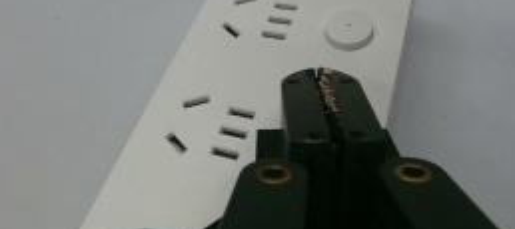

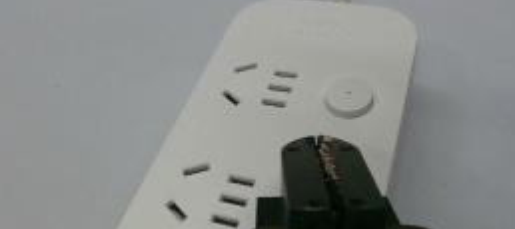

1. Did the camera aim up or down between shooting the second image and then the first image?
down
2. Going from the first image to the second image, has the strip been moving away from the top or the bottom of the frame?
the top
